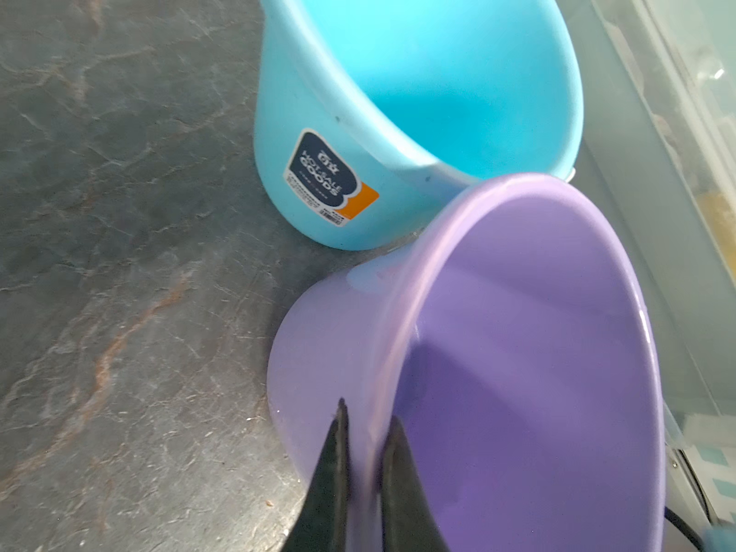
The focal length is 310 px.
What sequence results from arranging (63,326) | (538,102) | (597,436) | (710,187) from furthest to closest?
1. (710,187)
2. (63,326)
3. (538,102)
4. (597,436)

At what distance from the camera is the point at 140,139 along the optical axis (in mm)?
244

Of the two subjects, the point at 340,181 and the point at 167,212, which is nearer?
the point at 340,181

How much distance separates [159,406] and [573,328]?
0.859 feet

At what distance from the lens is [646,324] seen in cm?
13.4

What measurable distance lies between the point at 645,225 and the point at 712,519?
22.84 inches

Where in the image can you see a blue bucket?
[444,95]

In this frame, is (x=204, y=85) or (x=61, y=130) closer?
(x=61, y=130)

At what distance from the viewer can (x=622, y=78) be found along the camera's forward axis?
0.242 metres

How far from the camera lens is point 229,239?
0.260m

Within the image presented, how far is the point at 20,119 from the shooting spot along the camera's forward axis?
211mm

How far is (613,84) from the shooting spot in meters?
0.246

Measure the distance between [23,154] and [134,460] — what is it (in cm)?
21.1

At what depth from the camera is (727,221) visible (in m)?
0.233

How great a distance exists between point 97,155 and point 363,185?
22.4 centimetres

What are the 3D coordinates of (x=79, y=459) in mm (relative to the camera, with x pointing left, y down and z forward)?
(181, 107, 193)

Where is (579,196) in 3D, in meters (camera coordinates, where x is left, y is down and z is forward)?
(-0.073, -0.026, 0.107)

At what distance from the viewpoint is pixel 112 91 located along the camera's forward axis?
0.241 m
